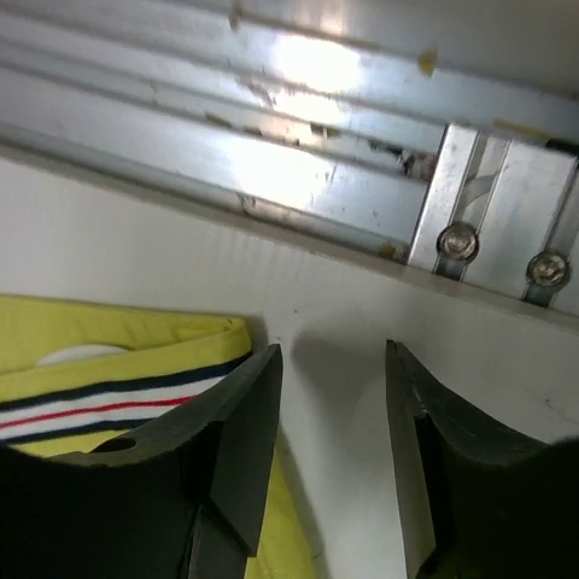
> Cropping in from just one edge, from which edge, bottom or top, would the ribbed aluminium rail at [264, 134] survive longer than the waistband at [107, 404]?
bottom
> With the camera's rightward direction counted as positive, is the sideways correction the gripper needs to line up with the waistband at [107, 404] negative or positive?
negative
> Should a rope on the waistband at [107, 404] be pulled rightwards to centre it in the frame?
yes
